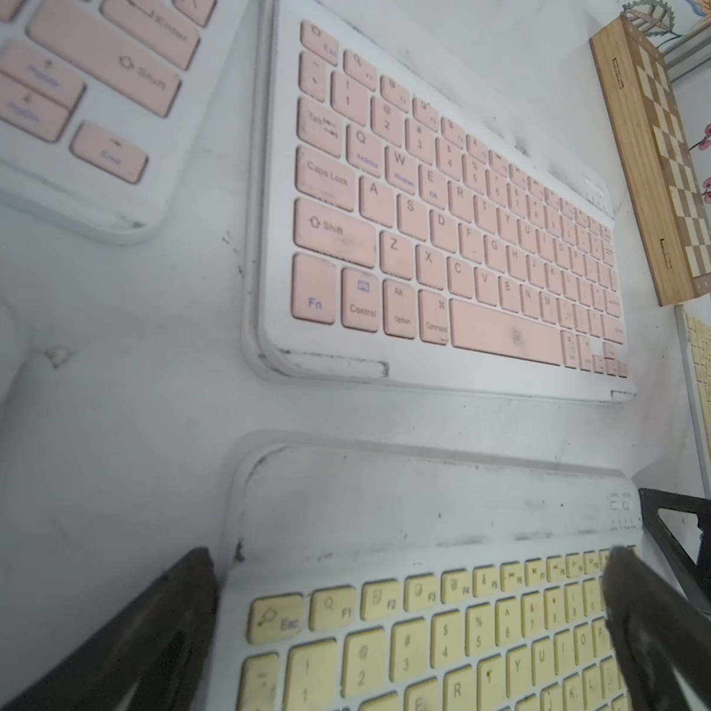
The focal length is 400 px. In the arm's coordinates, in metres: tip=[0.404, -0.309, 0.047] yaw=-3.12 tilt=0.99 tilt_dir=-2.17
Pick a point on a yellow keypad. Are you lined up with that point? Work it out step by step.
Yellow keypad: pixel (275, 613)
Spot straight below the gripper: (353, 556)
Offset right in the image ≈ -0.022 m
Offset up in the image ≈ -0.011 m
Image right, in the arm's axes = (cos(yaw), sin(yaw)) = (cos(-3.12), sin(-3.12)) = (-1.000, -0.022)
Image up, in the arm's axes = (-sin(yaw), cos(yaw)) = (0.022, -1.000)
Move = offset right × image right + offset up × image up = -0.022 × (-1.000, -0.022) + (-0.011) × (0.022, -1.000) = (0.022, 0.011) m
Goal = tip + move = (0.404, -0.309) + (0.022, 0.011) = (0.426, -0.298) m
Distance to move = √(0.022² + 0.011²) = 0.025 m
Lined up (within 0.02 m)? 0.025 ≥ 0.02, so no
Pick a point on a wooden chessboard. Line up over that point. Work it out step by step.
Wooden chessboard: pixel (631, 63)
Spot straight below the gripper: (353, 556)
Offset right in the image ≈ 0.252 m
Offset up in the image ≈ 0.338 m
Image right, in the arm's axes = (cos(yaw), sin(yaw)) = (cos(-3.12), sin(-3.12)) = (-1.000, -0.022)
Image up, in the arm's axes = (-sin(yaw), cos(yaw)) = (0.022, -1.000)
Move = offset right × image right + offset up × image up = 0.252 × (-1.000, -0.022) + 0.338 × (0.022, -1.000) = (-0.245, -0.344) m
Goal = tip + move = (0.404, -0.309) + (-0.245, -0.344) = (0.159, -0.653) m
Distance to move = √((-0.245)² + (-0.344)²) = 0.422 m
Lined up to begin with (within 0.02 m)? 0.422 ≥ 0.02, so no
